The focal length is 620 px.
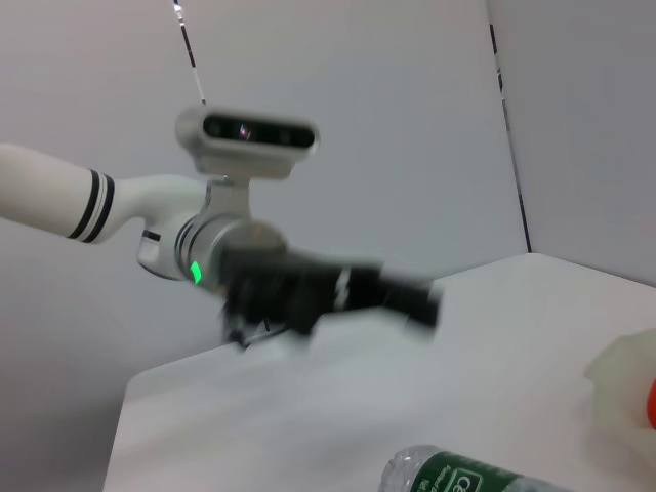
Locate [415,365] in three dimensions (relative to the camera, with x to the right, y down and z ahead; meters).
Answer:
(0.086, 0.126, 0.663)

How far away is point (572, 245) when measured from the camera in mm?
843

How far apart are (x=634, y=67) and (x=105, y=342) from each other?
2.363 feet

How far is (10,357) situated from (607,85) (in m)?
0.800

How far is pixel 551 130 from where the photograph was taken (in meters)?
0.812

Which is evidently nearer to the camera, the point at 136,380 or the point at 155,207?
the point at 155,207

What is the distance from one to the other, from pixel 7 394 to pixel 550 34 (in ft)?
2.720

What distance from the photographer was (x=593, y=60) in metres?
0.699

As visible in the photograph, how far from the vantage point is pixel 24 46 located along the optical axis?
748 mm

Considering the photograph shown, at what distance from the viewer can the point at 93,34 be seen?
0.763 m

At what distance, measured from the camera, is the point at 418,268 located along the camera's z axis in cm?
93.5

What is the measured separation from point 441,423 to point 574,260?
0.411 meters

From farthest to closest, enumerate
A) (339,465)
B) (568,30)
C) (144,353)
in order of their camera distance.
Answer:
(144,353) → (568,30) → (339,465)

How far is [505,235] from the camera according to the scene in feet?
3.091

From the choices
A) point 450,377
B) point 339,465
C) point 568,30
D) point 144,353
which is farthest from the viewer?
point 144,353

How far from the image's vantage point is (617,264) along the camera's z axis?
0.764 m

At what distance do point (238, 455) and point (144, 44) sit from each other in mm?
511

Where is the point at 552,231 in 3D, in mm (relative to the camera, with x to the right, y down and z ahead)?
(306, -23, 878)

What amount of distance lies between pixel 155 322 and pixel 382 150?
1.303 feet

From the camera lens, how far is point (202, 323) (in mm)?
877

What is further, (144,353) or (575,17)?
(144,353)

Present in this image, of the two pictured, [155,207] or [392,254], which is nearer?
[155,207]

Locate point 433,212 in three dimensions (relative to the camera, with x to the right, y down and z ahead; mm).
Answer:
(145, -51, 916)
